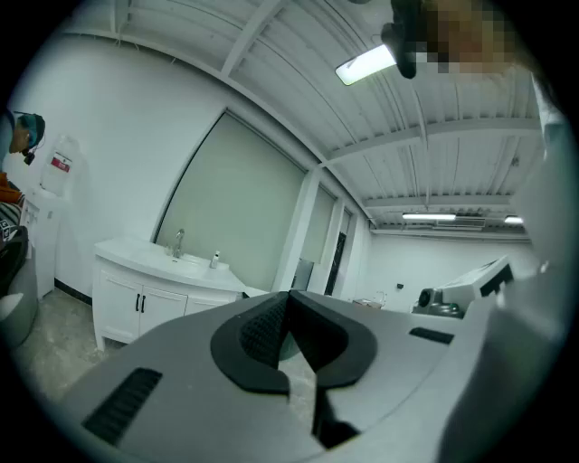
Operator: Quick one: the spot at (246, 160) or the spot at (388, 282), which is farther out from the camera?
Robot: the spot at (388, 282)
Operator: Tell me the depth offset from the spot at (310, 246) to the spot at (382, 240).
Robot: 1.18 meters
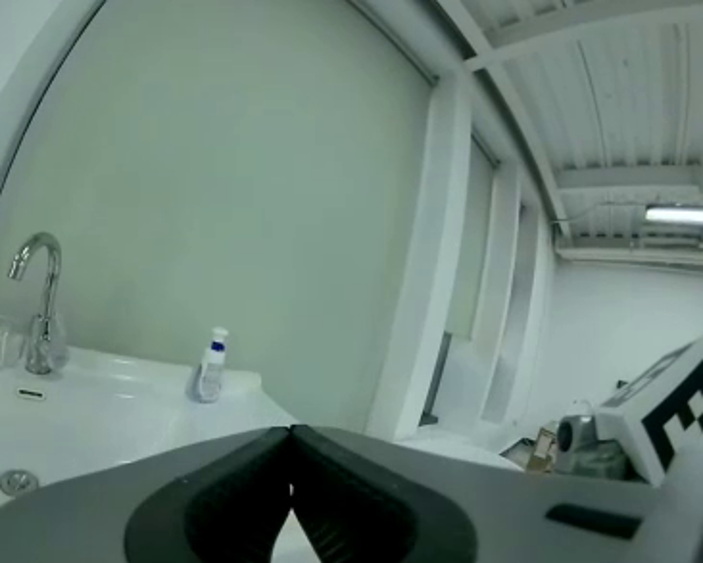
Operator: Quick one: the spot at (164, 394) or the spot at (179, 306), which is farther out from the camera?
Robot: the spot at (179, 306)
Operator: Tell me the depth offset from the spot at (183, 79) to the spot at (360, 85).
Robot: 0.48 meters
